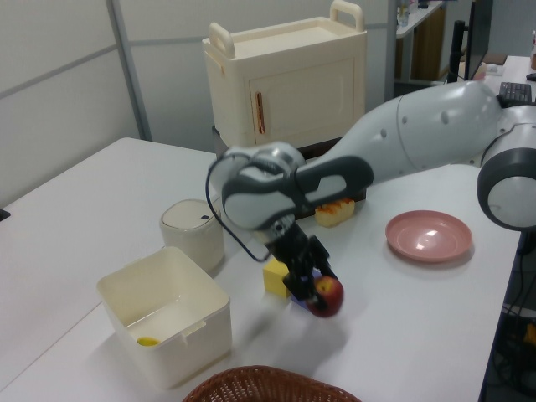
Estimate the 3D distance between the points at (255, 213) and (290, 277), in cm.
20.5
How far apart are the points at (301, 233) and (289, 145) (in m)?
0.18
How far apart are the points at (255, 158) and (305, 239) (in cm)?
20.2
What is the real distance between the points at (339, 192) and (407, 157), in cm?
10.4
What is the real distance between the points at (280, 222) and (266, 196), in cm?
16.6
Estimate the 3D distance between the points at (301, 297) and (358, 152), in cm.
35.8
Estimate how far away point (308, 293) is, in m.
0.94
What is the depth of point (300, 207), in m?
0.76
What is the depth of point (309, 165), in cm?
73.3
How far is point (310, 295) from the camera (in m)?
0.94
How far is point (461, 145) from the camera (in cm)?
64.3
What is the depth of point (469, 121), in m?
0.62
